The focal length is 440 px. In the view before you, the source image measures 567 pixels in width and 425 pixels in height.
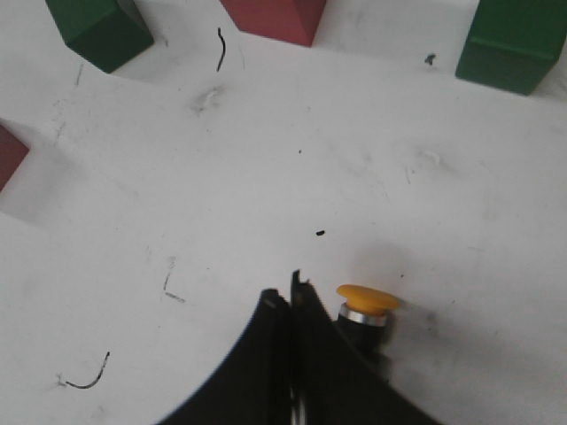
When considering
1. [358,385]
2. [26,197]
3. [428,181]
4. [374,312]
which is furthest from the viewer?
[26,197]

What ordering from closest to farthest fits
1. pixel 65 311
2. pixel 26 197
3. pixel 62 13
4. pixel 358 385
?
1. pixel 358 385
2. pixel 62 13
3. pixel 65 311
4. pixel 26 197

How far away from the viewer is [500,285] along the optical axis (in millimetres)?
271

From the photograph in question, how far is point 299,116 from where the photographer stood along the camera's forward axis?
31.7cm

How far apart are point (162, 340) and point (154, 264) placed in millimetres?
55

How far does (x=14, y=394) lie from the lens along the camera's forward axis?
0.33 meters

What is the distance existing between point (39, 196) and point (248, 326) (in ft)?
1.06

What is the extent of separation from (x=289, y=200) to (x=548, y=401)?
0.651ft

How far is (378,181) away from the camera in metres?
0.30

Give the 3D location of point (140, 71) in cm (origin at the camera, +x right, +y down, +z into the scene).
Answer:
(-11.2, -10.5, 35.1)

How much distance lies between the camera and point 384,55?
1.013ft

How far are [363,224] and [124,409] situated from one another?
21.4 cm

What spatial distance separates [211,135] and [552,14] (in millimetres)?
226

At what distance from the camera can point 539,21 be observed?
0.791 ft

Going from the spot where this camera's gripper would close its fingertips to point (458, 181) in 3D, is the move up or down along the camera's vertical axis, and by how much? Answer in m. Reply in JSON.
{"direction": "up", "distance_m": 0.045}

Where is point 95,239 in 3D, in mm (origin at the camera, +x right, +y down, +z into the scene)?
(-143, 29, 338)

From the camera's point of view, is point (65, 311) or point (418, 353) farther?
point (65, 311)

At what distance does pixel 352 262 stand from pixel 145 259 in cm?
15.2

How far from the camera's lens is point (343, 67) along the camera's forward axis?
31.4 cm

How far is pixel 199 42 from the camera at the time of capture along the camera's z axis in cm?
34.3

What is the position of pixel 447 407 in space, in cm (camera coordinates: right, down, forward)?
(10.2, 12.5, 26.8)

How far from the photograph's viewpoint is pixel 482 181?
28.2 cm

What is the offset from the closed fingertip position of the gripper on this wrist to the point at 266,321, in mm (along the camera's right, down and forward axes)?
(-6, -6, -23)

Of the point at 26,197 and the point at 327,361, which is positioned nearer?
the point at 327,361

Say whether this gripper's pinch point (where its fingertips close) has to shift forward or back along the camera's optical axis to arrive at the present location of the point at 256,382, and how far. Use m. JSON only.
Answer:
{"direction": "back", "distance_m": 0.044}

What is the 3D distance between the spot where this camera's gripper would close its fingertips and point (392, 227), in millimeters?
189
